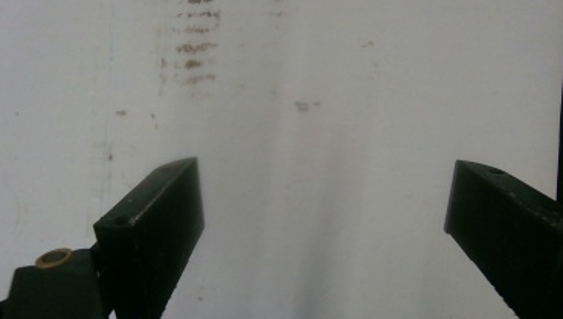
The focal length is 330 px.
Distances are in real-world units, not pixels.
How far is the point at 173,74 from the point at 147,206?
0.585 feet

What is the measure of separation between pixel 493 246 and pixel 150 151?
0.686ft

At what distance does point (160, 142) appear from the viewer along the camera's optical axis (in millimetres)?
230

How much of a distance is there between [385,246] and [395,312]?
0.042m

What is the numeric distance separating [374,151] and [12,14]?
276 mm

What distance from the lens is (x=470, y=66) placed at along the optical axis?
209mm

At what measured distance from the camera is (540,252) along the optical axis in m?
0.067

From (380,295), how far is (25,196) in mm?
256

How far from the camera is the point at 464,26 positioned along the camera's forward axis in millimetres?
211

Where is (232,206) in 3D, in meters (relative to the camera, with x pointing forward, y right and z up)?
(0.222, -0.033, -0.032)

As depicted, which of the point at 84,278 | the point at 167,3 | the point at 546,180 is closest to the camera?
the point at 84,278

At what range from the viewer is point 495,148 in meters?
0.206

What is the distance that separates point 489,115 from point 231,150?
169 millimetres

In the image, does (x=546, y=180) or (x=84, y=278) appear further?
(x=546, y=180)

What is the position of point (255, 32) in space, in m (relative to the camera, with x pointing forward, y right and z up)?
(0.226, -0.018, 0.086)

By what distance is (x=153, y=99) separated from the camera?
232mm

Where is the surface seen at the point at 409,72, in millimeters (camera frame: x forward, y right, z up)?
(214, 83, 57)

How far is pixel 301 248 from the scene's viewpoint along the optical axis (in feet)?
0.709

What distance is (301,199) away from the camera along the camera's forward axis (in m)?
0.218

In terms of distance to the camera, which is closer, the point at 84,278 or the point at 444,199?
the point at 84,278

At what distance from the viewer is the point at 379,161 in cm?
21.3

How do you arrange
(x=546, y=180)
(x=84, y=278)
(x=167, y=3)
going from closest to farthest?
(x=84, y=278), (x=546, y=180), (x=167, y=3)
